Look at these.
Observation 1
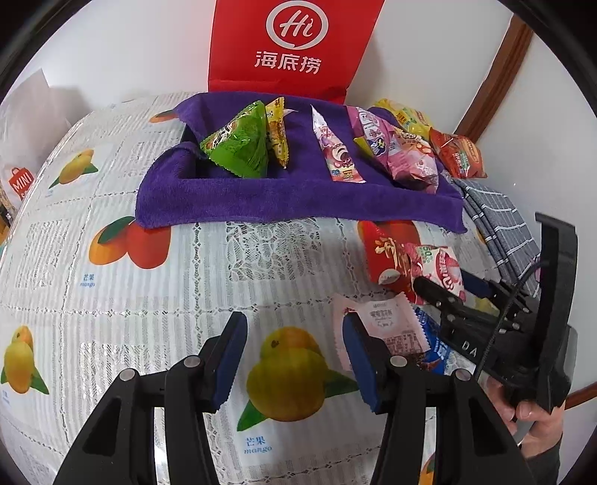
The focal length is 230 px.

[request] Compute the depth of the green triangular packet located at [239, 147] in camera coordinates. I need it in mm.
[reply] 152
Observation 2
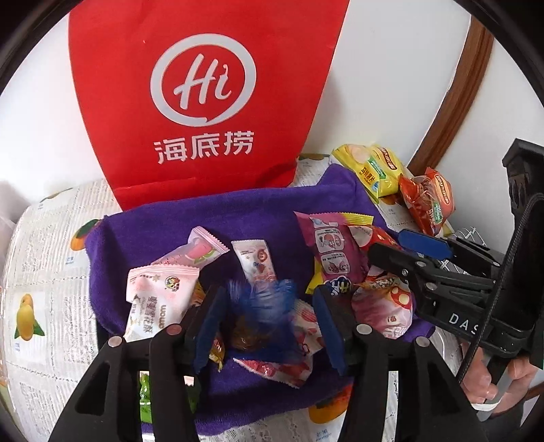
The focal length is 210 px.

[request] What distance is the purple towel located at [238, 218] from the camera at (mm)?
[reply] 232
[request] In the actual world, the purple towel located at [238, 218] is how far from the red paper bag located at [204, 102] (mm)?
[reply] 129
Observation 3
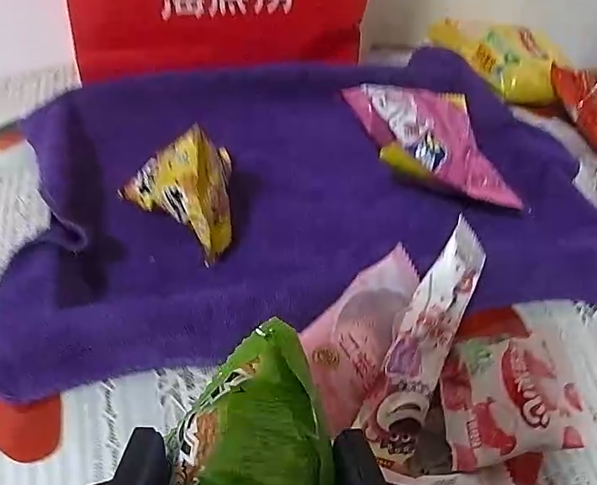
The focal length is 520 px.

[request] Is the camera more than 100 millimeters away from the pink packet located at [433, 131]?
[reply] Yes.
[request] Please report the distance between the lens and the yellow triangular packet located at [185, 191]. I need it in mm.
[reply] 253
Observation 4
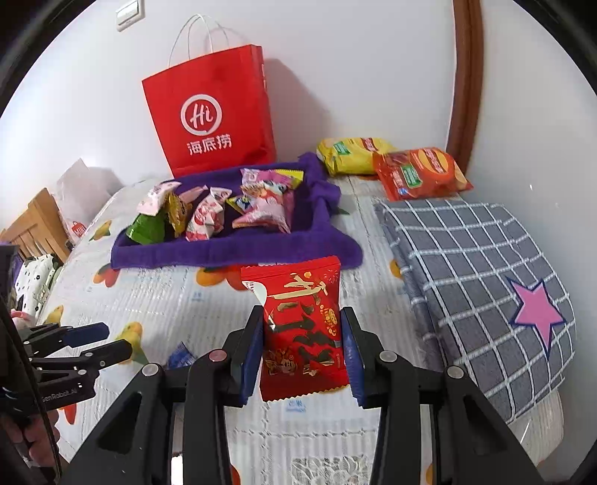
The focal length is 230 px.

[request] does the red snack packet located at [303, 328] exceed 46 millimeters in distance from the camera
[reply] Yes.
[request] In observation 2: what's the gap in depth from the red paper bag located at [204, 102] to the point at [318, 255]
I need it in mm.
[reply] 49
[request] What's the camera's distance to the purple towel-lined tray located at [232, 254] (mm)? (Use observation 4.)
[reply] 275
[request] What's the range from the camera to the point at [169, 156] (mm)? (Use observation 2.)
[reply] 174
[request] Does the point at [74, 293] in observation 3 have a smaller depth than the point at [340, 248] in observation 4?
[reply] Yes.
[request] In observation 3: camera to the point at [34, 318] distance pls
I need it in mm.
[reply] 202
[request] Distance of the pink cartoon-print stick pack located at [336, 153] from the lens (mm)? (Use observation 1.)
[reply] 229
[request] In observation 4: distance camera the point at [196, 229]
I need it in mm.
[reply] 304
